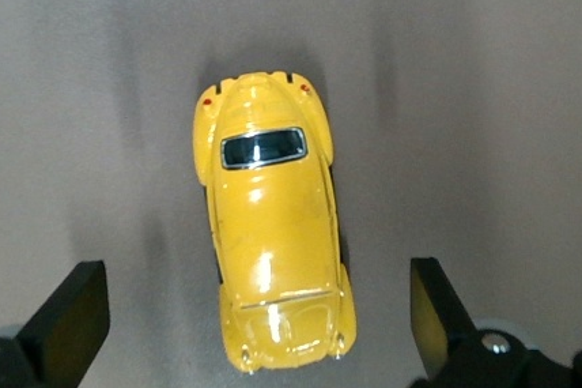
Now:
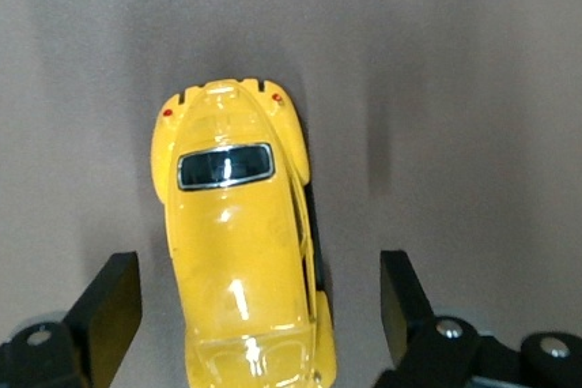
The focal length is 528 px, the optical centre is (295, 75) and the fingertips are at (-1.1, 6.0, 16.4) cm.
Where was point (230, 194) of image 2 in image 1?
[267, 172]
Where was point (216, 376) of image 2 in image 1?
[252, 338]
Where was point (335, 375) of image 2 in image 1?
[355, 336]
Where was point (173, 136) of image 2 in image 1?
[213, 123]
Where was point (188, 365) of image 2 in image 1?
[224, 330]
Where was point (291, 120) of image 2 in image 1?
[318, 107]
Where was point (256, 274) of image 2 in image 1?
[292, 243]
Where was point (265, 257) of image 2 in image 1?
[301, 228]
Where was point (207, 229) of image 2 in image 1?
[248, 203]
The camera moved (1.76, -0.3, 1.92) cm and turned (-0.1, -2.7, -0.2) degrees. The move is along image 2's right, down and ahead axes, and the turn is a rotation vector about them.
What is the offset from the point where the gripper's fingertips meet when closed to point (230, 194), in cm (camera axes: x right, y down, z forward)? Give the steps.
Same point in image 1: (267, 172)
Lens distortion: small
With the camera's turn undone = (267, 172) rotated by (0.1, 2.7, 0.2) degrees = (292, 171)
Shift in x = 292 - 230 = 62 px
Pixels from centre = 292 - 295 = -3 px
Depth = (focal length * move right - pixels from centre * move ahead) / shift = (528 * 1.76 - (-3) * 1.92) / 62 = (929.28 - (-5.76)) / 62 = 935.04 / 62 = 15.1 cm
Right of the camera = (x - centre x) * depth / focal length = (230 - 295) * 15.1 / 528 = -1.9 cm
Down from the camera = (y - centre y) * depth / focal length = (194 - 75) * 15.1 / 528 = 3.4 cm
From the fingertips = (right, down, depth) - fingertips = (-1.9, 3.4, 15.1) - (-1.1, 6.0, 16.4) = (-0.8, -2.6, -1.3) cm
Would closing now pinch that exact spot? no
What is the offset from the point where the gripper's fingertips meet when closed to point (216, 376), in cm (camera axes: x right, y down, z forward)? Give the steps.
Same point in image 1: (252, 338)
Lens distortion: small
With the camera's turn undone = (252, 338) rotated by (0.1, 2.7, 0.2) degrees = (276, 336)
Shift in x = 276 - 216 = 60 px
Pixels from centre = 276 - 295 = -19 px
Depth = (focal length * move right - pixels from centre * move ahead) / shift = (528 * 1.76 - (-19) * 1.92) / 60 = (929.28 - (-36.48)) / 60 = 965.76 / 60 = 16.1 cm
Right of the camera = (x - centre x) * depth / focal length = (216 - 295) * 16.1 / 528 = -2.4 cm
Down from the camera = (y - centre y) * depth / focal length = (376 - 75) * 16.1 / 528 = 9.2 cm
From the fingertips = (right, down, depth) - fingertips = (-2.4, 9.2, 16.1) - (-1.1, 6.0, 16.4) = (-1.3, 3.2, -0.3) cm
Would closing now pinch that exact spot? no
